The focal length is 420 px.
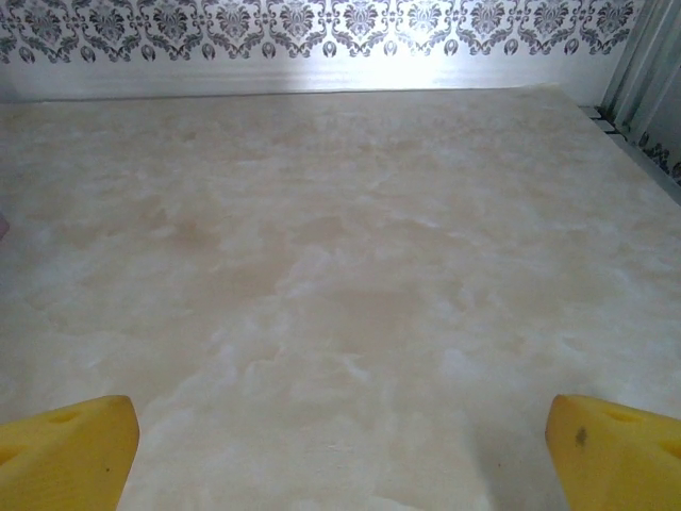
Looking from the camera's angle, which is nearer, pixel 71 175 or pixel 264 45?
pixel 71 175

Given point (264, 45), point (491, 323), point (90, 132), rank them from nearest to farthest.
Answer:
point (491, 323)
point (90, 132)
point (264, 45)

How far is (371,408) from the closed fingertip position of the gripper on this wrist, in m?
0.10

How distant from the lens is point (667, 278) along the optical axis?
24.4cm

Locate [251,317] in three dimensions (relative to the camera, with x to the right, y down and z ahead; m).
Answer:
(-0.048, 0.031, 0.227)

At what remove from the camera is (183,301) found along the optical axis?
0.23m

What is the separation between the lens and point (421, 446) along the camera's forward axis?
17.7 centimetres

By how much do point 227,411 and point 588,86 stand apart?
473 millimetres

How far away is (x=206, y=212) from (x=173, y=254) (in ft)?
0.14

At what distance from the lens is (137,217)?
0.29 meters

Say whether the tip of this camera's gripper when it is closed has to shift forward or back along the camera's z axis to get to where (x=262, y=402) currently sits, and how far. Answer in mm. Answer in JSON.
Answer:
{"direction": "forward", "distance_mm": 98}

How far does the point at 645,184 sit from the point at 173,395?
35.1cm

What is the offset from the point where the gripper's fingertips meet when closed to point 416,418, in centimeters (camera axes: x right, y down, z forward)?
(3.3, 3.5, 9.2)

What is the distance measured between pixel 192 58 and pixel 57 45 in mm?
127

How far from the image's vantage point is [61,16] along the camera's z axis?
385 millimetres

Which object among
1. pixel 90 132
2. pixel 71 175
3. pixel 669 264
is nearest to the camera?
pixel 669 264

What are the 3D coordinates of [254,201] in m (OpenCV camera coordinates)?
(-0.062, -0.042, 0.301)

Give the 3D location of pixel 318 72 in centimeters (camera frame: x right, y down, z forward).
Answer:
(-2.2, -19.1, 42.5)

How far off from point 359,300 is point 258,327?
0.06 metres

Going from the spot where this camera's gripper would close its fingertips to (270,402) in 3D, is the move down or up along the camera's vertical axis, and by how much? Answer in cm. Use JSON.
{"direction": "down", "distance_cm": 3.0}

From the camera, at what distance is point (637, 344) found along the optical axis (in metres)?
0.21

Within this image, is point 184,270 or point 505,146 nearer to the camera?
point 184,270

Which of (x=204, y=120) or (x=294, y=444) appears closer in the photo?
(x=294, y=444)

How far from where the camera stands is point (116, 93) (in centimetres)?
43.3

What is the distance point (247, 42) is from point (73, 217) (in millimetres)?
235

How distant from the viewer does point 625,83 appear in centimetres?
41.8

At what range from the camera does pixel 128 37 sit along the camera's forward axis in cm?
39.9
